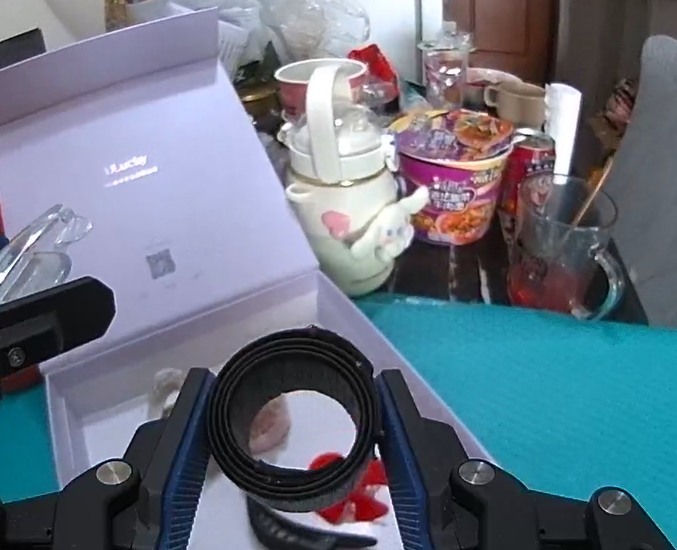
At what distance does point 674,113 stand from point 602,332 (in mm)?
546

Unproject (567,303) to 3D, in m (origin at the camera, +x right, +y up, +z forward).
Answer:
(0.195, -0.025, 0.371)

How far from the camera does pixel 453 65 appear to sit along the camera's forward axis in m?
0.688

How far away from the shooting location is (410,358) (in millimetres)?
357

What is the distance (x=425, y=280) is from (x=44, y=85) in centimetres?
38.7

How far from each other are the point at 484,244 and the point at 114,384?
380 mm

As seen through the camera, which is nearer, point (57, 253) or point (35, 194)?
point (57, 253)

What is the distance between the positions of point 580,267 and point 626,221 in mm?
479

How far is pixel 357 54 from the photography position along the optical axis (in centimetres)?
78.3

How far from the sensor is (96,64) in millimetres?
331

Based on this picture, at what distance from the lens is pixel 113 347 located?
302mm

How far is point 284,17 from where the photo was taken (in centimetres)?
61.7

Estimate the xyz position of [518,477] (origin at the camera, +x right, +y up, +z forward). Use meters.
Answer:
(0.119, -0.131, 0.275)

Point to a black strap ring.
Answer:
(292,416)

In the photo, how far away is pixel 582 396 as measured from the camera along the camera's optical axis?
1.015 ft

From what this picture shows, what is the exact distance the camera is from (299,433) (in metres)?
0.311

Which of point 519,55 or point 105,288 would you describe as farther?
point 519,55

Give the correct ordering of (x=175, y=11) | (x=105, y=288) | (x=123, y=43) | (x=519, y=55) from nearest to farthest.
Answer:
(x=105, y=288) < (x=123, y=43) < (x=175, y=11) < (x=519, y=55)
